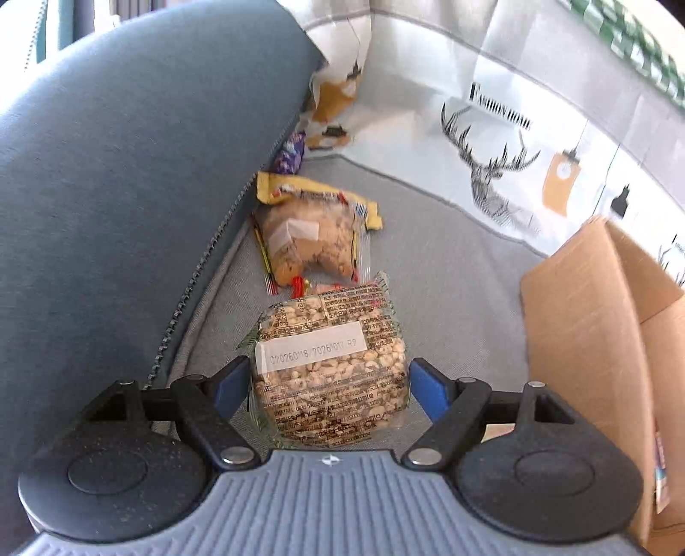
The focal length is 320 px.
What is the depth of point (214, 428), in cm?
7.0
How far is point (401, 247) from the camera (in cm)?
30.1
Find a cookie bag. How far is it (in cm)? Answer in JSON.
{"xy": [329, 358], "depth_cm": 13.3}
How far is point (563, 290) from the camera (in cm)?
25.0
